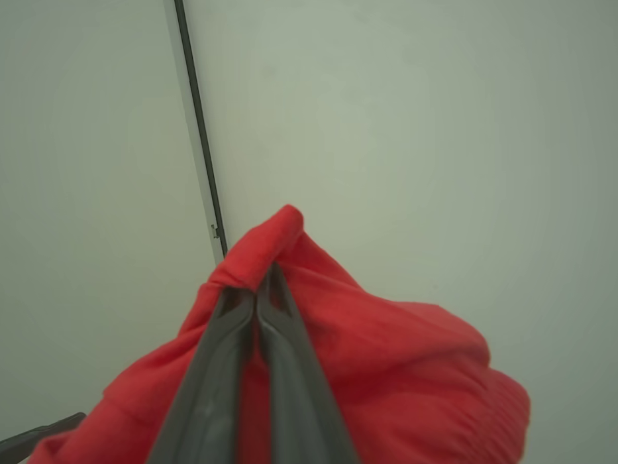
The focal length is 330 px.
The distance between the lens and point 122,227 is 675 mm.
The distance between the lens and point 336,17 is 529 mm.
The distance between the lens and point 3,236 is 553 mm.
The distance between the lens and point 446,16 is 435 mm.
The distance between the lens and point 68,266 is 617 mm.
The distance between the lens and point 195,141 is 759 mm.
